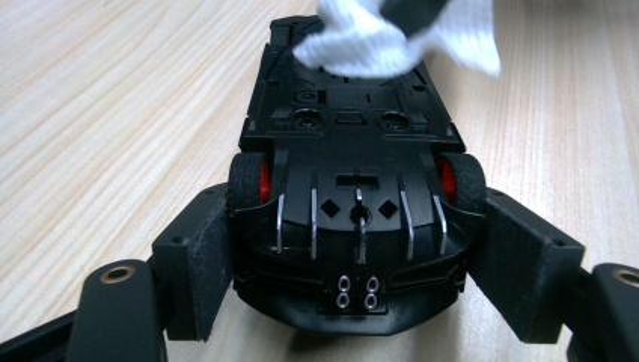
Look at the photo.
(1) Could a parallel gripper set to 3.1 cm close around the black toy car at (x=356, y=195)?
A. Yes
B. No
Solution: B.
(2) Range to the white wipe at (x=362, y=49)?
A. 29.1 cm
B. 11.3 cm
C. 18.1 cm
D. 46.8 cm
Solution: B.
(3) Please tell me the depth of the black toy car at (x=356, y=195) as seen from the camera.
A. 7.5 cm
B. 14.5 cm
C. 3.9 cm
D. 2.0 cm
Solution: A.
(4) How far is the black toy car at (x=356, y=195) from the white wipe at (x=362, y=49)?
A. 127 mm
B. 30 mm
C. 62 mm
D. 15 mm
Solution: C.
